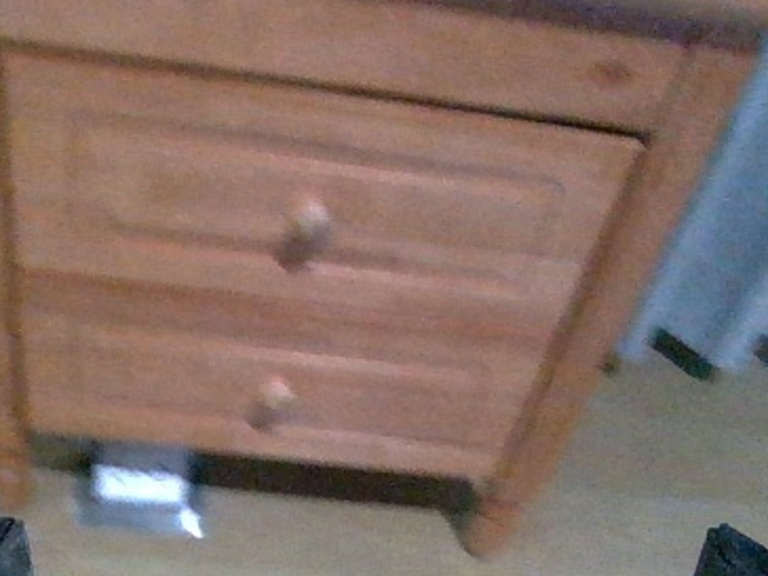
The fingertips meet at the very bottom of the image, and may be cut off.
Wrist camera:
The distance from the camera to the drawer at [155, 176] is 500 millimeters.
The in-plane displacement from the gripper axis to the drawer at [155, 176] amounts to 85 millimeters to the left and 76 millimeters down.
